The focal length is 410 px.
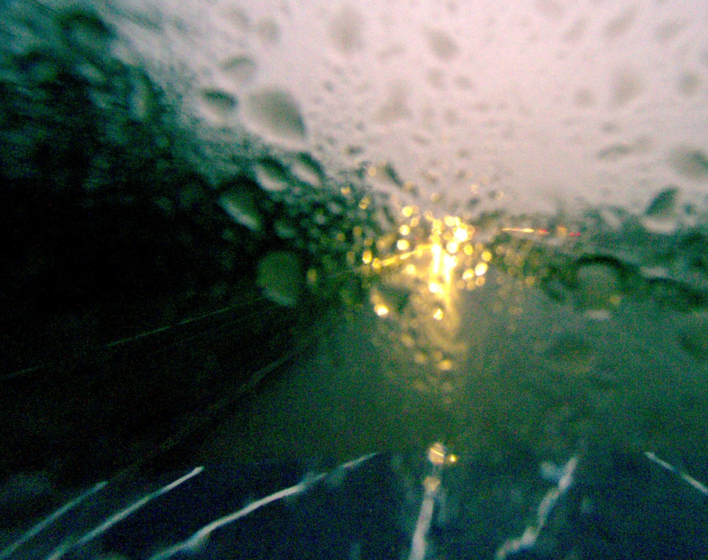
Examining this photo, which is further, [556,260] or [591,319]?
[556,260]

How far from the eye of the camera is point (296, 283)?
19.1 metres

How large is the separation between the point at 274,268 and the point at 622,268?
1648 cm

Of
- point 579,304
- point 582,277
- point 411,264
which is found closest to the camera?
point 579,304

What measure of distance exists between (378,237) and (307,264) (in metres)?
45.7

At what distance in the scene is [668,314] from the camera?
8307 millimetres

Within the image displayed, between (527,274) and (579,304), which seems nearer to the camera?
(579,304)

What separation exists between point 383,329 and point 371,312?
2067 mm

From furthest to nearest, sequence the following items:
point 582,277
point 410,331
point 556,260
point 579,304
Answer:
point 556,260, point 582,277, point 579,304, point 410,331

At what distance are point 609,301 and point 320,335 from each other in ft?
26.8

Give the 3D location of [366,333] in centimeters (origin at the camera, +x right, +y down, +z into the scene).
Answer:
(28, 101, 806)

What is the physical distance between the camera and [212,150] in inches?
833

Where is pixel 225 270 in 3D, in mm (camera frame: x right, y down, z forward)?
(-4886, -436, 17686)

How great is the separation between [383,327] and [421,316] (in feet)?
4.00

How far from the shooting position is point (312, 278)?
70.3 ft

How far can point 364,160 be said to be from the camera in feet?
199

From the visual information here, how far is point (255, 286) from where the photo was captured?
1757 cm

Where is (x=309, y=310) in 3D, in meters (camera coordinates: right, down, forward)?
(-0.89, 0.64, 9.31)

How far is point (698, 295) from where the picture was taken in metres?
9.65

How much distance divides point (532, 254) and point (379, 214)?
36.4 metres

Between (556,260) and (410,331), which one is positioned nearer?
(410,331)

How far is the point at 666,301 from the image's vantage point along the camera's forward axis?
9.62 metres

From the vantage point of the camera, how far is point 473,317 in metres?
9.34
